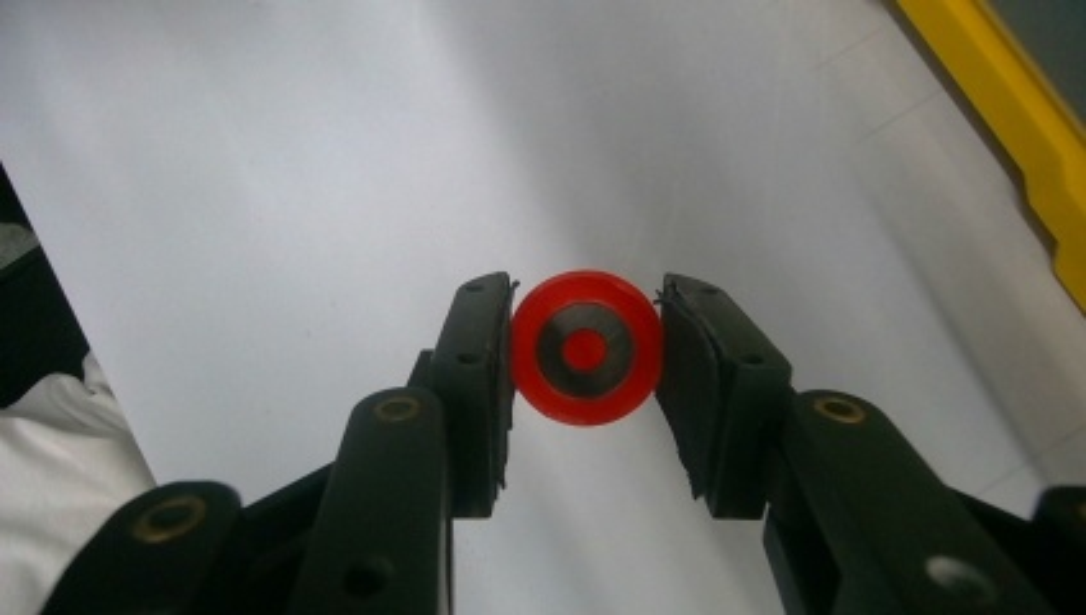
Query: From this photo, how wide is the red disc located at [575, 288]?
Result: roughly 0.024 m
